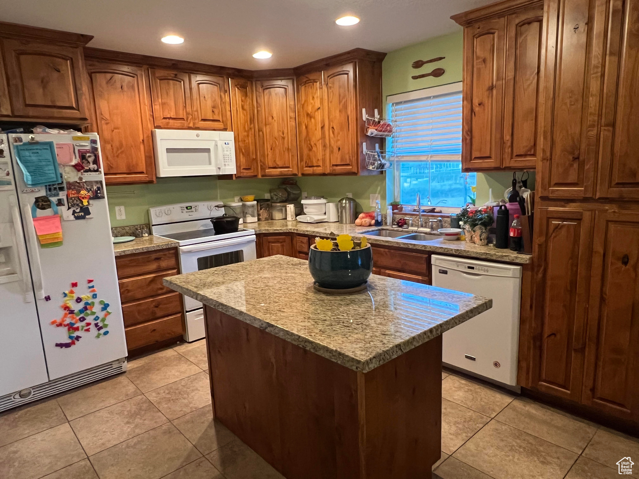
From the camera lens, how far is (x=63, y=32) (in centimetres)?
278

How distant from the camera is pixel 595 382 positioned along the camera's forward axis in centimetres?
223

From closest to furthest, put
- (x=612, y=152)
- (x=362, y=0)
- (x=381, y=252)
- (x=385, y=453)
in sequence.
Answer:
(x=385, y=453)
(x=612, y=152)
(x=362, y=0)
(x=381, y=252)

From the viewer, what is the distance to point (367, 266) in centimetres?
171

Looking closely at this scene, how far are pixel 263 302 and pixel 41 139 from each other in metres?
1.94

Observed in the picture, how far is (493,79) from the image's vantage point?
8.57 ft

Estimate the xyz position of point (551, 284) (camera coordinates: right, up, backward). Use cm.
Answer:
(127, -25, -231)

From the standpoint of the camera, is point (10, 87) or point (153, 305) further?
point (153, 305)

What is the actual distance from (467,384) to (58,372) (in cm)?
269

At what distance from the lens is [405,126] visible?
145 inches

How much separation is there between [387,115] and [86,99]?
2.37 metres

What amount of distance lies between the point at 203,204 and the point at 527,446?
129 inches

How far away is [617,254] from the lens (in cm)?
206

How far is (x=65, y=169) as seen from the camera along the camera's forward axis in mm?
2680

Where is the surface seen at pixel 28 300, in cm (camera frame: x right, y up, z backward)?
(-180, -38, -261)

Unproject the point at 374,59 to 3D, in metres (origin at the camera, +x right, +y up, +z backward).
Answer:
(0.47, 1.55, -3.63)

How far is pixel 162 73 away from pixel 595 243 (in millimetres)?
3366

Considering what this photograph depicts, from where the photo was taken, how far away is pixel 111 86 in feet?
10.8

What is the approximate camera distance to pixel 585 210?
2.14 metres

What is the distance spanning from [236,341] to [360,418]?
2.77 feet

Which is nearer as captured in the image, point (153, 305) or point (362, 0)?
point (362, 0)

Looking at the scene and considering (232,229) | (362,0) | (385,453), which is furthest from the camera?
(232,229)

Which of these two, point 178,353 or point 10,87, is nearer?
point 10,87
